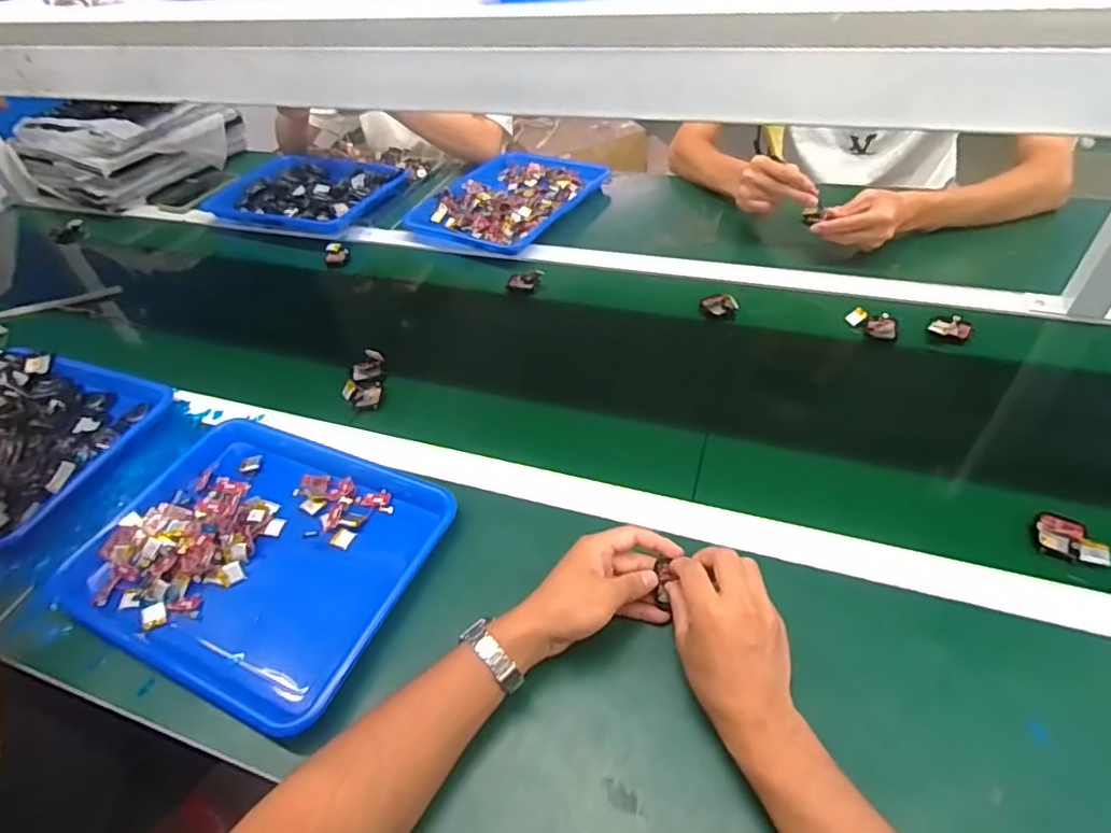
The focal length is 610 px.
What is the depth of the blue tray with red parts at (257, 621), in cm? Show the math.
Opposite edges: (350, 454), (188, 690)
Real size ≈ 28.5 cm
Size in pixels = √((350 − 188)² + (690 − 454)²) = 286 px
Depth = focal length × real size ÷ size in pixels = 610 × 28.5 ÷ 286 = 60.8 cm
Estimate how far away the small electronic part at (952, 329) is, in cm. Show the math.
Opposite edges: (928, 324), (972, 333)
Real size ≈ 5.6 cm
Size in pixels = √((972 − 928)² + (333 − 324)²) = 45 px
Depth = focal length × real size ÷ size in pixels = 610 × 5.6 ÷ 45 = 75.9 cm
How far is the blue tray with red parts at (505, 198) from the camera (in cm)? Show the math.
Opposite edges: (401, 225), (610, 172)
Real size ≈ 38.7 cm
Size in pixels = √((610 − 401)² + (225 − 172)²) = 216 px
Depth = focal length × real size ÷ size in pixels = 610 × 38.7 ÷ 216 = 109.3 cm
